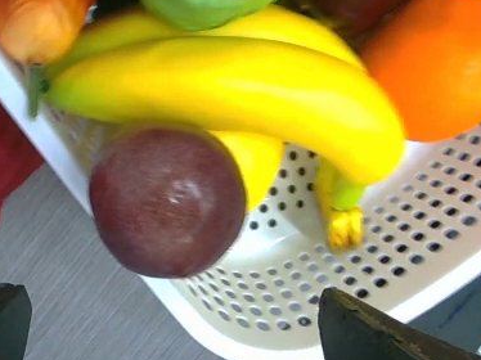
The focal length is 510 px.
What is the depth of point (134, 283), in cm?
31.8
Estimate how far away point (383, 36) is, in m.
0.242
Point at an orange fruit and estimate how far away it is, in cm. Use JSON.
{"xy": [444, 58], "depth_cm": 23.1}
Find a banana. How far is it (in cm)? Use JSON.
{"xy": [290, 93], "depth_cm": 18.7}
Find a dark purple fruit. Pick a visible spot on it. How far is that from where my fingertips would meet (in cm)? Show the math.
Where the fingertips would meet: at (172, 296), depth ≈ 14.9 cm
Dark purple fruit: at (166, 192), depth ≈ 16.5 cm
Ahead = object depth - fingertip depth = 16.5 - 14.9 = 1.6 cm
Right of the fingertips ≈ -0.2 cm
Down from the fingertips ≈ -3.2 cm
Straight-line distance = √(ahead² + right² + down²) = √(1.6² + (-0.2)² + (-3.2)²) = 3.6 cm
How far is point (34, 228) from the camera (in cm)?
29.4
